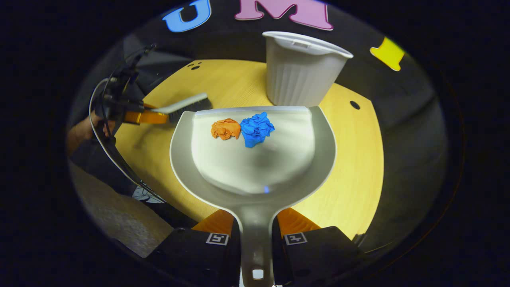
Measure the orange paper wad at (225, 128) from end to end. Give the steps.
True size ≈ 4.7 cm
Edges: (210, 130), (240, 127)
Size in pixels = √((240 - 210)² + (130 - 127)²) = 30 px
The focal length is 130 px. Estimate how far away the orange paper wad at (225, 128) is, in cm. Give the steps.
Depth = focal length · true size / size in pixels = 130 · 4.7 / 30 = 20.4 cm
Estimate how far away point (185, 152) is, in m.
0.16
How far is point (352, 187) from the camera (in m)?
0.25
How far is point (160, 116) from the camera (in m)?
0.25
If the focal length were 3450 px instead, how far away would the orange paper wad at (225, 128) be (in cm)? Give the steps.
Depth = focal length · true size / size in pixels = 3450 · 4.7 / 30 = 540.5 cm
